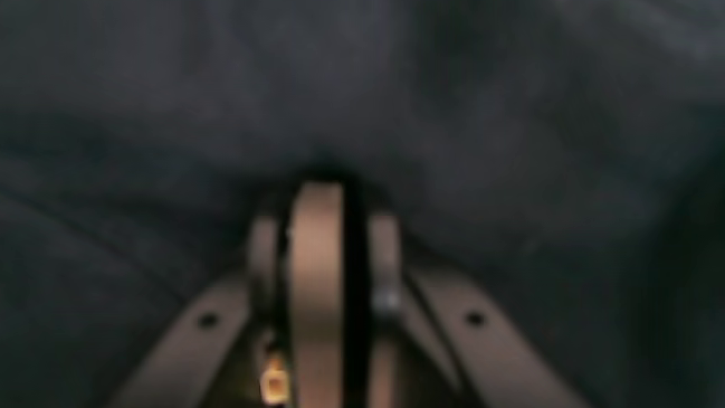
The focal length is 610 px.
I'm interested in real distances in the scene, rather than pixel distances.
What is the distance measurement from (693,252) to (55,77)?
0.124m

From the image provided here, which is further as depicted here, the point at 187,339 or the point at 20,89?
the point at 20,89

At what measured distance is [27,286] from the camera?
0.382 ft

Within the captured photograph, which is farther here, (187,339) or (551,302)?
(551,302)

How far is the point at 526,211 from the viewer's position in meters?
0.120

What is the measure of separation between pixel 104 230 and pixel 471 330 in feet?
0.252

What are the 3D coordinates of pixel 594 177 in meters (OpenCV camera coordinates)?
(0.044, -0.005, 0.120)

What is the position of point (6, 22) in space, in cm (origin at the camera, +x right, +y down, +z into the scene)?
(-6.4, -3.2, 11.0)

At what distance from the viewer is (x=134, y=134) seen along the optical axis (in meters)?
0.115

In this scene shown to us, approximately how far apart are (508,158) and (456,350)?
54 millimetres

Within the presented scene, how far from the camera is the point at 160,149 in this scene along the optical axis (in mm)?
116

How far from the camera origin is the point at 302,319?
0.311 feet

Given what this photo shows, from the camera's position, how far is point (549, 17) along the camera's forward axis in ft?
0.379

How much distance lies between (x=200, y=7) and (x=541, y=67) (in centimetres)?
6.3

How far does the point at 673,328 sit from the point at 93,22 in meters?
0.123

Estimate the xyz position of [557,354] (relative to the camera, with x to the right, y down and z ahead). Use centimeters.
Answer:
(3.8, 3.0, 12.0)

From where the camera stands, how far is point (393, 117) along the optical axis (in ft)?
0.383

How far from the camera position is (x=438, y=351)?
0.256ft

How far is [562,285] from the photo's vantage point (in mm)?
122

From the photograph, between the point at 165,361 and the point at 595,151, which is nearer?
the point at 165,361

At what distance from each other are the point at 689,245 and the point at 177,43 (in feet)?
0.344
